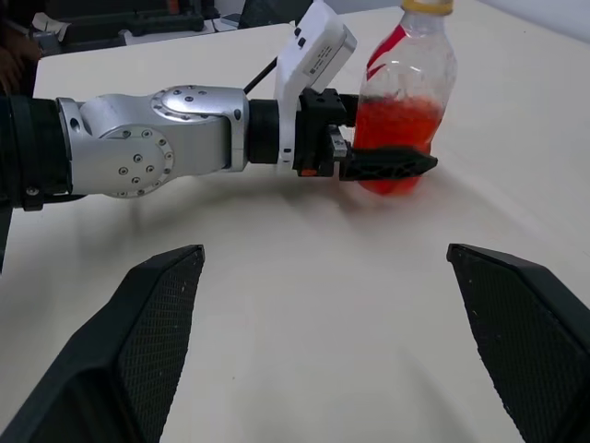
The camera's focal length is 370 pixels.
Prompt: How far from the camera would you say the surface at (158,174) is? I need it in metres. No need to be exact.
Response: roughly 0.25 m

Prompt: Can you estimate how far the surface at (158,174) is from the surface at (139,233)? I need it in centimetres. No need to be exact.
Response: roughly 7 cm

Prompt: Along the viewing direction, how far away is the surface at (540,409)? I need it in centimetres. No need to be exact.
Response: roughly 7 cm

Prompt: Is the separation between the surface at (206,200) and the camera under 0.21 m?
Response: no

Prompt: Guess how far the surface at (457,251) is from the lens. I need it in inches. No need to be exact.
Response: roughly 4 in

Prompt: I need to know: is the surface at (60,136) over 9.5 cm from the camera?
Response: yes

